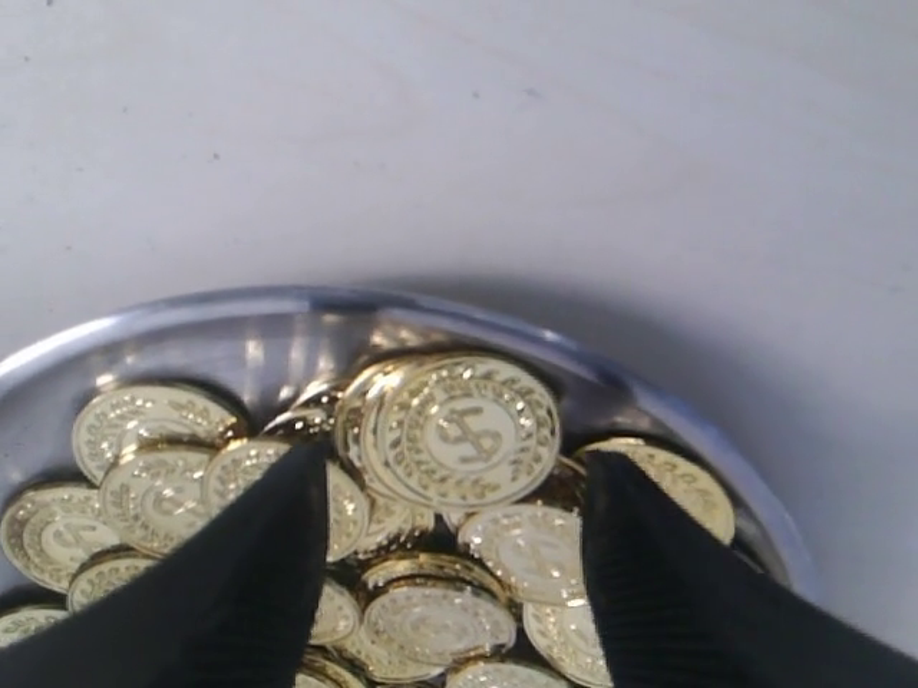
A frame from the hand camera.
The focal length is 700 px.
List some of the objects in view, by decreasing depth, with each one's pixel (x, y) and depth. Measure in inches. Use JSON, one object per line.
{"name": "gold coin", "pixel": [382, 665], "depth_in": 6.7}
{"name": "gold coin", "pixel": [433, 622], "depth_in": 6.1}
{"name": "gold coin", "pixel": [567, 638], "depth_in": 6.1}
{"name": "gold coin", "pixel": [48, 532], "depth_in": 5.9}
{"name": "gold coin", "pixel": [452, 568], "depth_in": 5.8}
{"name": "gold coin", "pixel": [393, 523], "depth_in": 5.7}
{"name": "gold coin", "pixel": [152, 498], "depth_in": 5.7}
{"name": "gold coin", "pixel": [534, 549], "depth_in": 5.6}
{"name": "gold coin", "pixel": [241, 463], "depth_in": 5.3}
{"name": "gold coin", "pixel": [119, 420], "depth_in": 5.3}
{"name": "gold coin", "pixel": [310, 422], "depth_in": 5.3}
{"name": "round metal bowl", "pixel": [263, 347], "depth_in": 5.0}
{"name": "gold coin", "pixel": [472, 432], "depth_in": 5.0}

